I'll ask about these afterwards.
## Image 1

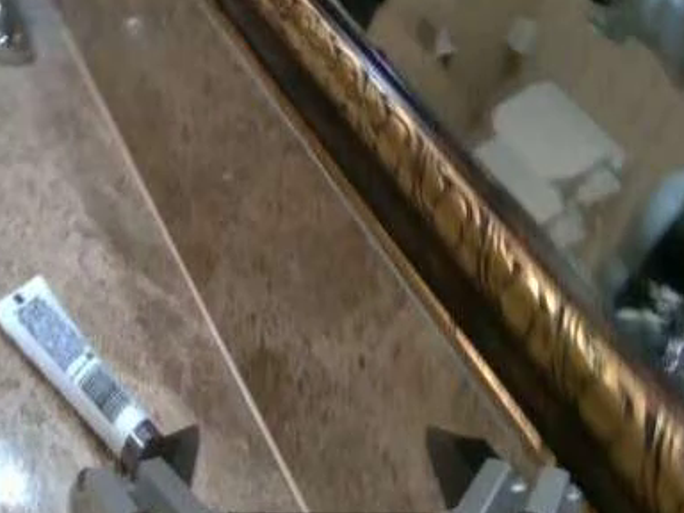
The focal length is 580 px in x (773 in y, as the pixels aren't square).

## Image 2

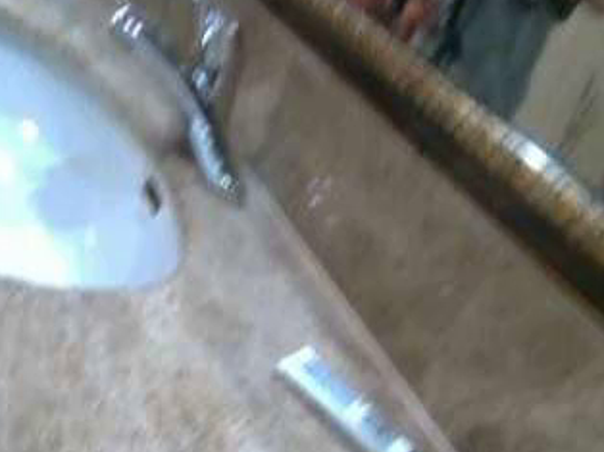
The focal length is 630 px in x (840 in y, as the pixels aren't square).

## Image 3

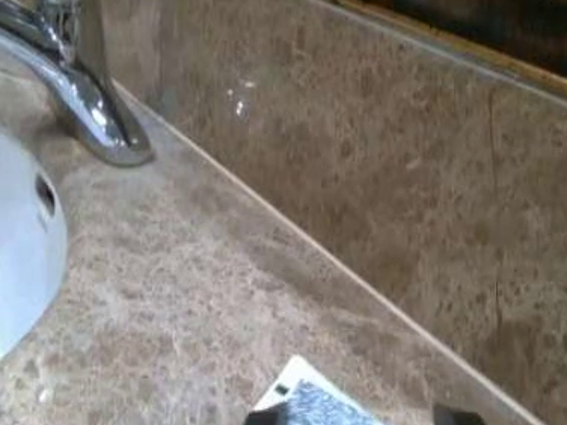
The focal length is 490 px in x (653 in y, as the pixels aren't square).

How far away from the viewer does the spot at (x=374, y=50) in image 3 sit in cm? 30.3cm
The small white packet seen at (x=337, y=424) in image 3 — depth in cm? 22.3cm
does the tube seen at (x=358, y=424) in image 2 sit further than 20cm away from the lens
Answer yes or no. yes
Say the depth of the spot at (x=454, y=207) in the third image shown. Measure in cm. 27.1cm
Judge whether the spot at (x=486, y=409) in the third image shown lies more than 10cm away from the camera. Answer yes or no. yes
